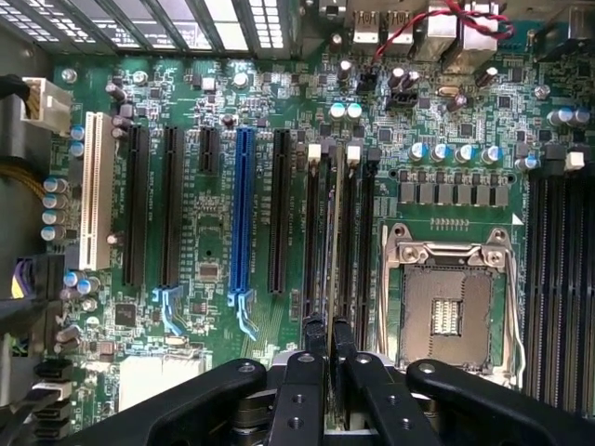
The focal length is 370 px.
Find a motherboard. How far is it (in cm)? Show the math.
Pixel: (267, 195)
Edges: (48, 244), (528, 210)
Size in the image = sqrt((528 - 48)^2 + (244 - 210)^2) = 481 px
Actual size: about 27.5 cm
Depth = focal length * actual size / size in the image = 370 * 27.5 / 481 = 21.2 cm
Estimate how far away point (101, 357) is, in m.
0.209
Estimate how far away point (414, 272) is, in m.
0.203
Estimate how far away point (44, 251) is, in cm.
21.2
